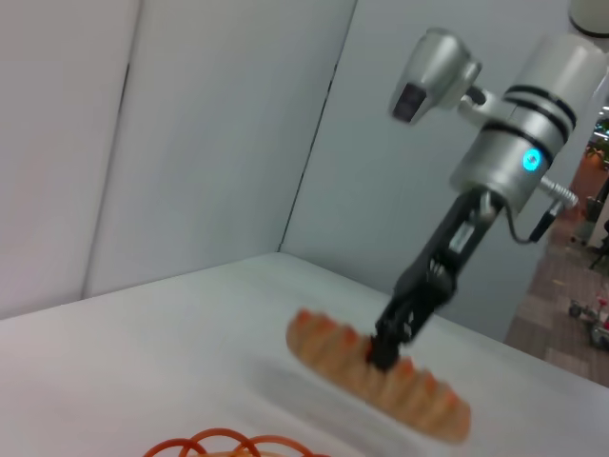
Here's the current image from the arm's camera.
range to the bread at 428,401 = 16 inches
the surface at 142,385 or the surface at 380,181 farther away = The surface at 380,181
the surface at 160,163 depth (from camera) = 23 inches
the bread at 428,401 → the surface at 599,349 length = 97 inches
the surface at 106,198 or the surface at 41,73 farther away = The surface at 106,198
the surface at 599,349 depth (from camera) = 99 inches
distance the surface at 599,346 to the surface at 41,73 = 107 inches
